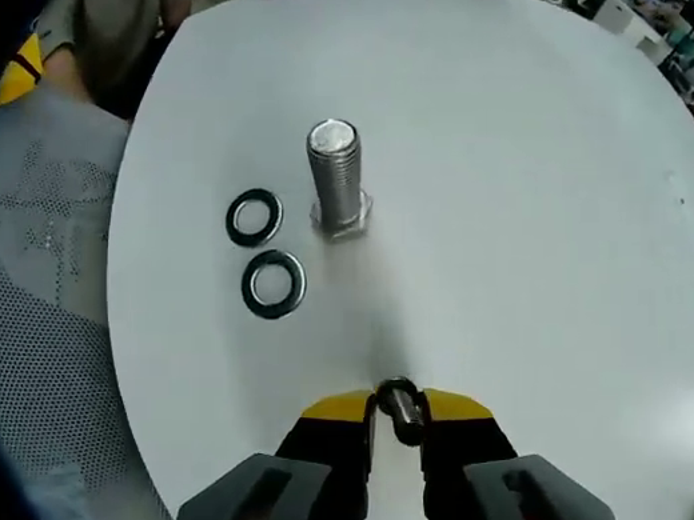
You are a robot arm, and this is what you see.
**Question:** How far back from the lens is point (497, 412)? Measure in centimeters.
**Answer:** 12.0 cm

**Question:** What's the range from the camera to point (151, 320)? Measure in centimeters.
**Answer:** 14.3 cm

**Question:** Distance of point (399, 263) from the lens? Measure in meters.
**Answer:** 0.145 m

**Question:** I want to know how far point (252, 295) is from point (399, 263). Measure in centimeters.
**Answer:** 7.9 cm

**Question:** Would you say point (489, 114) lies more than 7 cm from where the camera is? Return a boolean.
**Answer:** true

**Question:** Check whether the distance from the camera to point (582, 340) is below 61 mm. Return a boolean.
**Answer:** false

